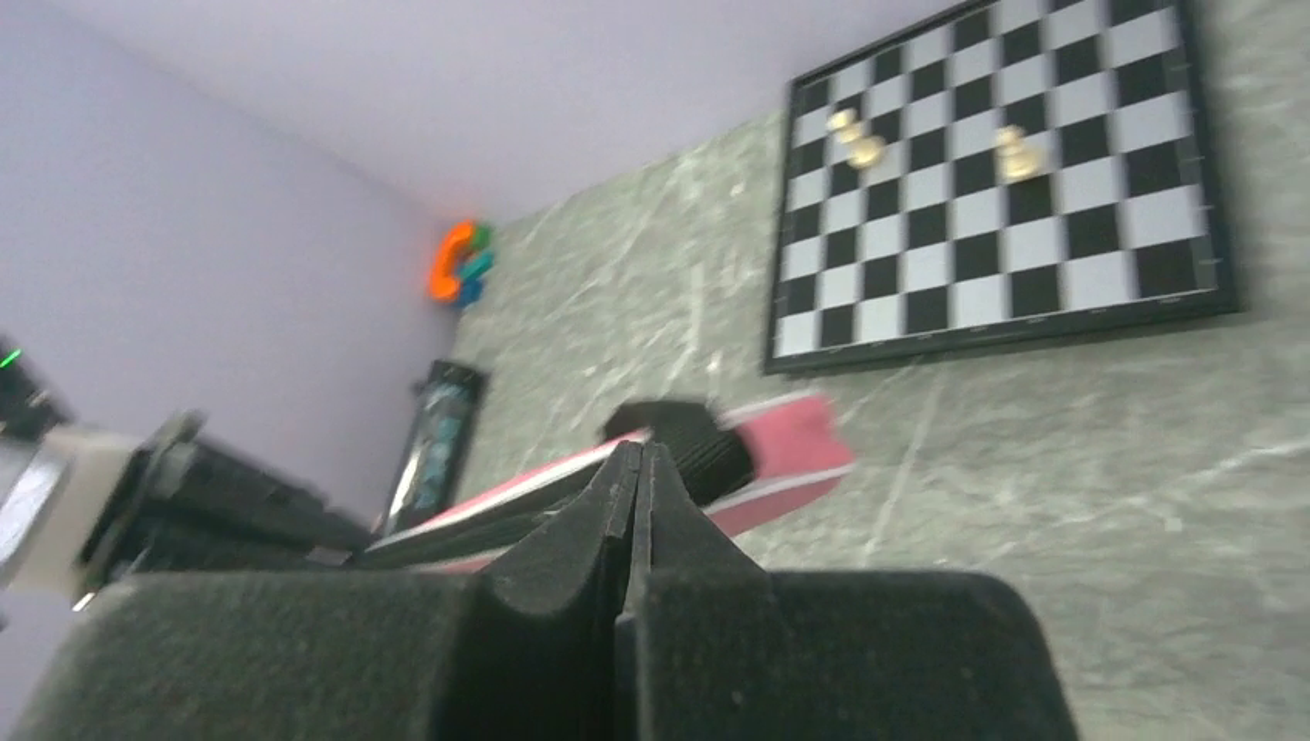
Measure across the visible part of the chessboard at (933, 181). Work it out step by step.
Actual size ≈ 31.1 cm
Endpoints: (780, 204), (1212, 141)
Apparent size = √((1212 - 780)² + (204 - 141)²) = 437 px
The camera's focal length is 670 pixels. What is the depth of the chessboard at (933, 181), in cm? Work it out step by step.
Depth = focal length × actual size / apparent size = 670 × 31.1 / 437 = 47.7 cm
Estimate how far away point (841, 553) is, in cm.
48.7
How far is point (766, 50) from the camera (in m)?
0.646
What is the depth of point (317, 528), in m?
0.302
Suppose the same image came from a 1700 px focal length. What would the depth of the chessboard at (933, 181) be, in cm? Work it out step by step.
Depth = focal length × actual size / apparent size = 1700 × 31.1 / 437 = 121.0 cm
